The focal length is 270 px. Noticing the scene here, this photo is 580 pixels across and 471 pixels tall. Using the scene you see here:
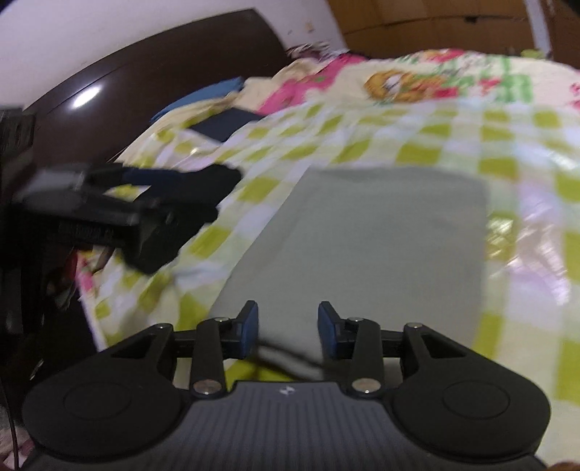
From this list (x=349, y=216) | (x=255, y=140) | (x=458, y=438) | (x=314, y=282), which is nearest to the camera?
(x=458, y=438)

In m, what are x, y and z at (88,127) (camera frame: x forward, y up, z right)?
(0.734, 0.431, -0.738)

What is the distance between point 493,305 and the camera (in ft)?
0.455

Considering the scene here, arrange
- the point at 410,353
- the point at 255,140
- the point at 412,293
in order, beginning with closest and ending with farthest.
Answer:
the point at 410,353
the point at 412,293
the point at 255,140

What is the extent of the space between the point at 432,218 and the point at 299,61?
1332 mm

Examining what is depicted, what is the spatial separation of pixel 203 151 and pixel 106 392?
2.399ft

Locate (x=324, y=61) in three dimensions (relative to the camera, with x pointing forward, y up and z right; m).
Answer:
(1.179, 0.957, 0.202)

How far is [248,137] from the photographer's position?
0.654 metres

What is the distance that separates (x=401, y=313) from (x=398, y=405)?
0.377 ft

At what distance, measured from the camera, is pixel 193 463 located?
0.032 metres

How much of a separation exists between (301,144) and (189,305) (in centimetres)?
37.6

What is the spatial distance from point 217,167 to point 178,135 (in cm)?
33.2

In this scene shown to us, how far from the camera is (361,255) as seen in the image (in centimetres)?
19.7

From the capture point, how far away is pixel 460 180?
21.0 cm

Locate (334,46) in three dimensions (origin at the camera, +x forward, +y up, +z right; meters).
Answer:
(1.834, 1.691, 0.410)

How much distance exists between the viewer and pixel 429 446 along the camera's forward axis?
0.113 feet

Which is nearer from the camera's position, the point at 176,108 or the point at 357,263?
the point at 357,263

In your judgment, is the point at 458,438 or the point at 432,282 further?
the point at 432,282

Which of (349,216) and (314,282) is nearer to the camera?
(314,282)

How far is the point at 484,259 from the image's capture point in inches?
6.20

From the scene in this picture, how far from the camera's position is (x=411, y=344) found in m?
0.073

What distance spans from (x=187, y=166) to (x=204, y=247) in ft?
1.198

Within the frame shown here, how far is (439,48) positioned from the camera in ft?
4.699
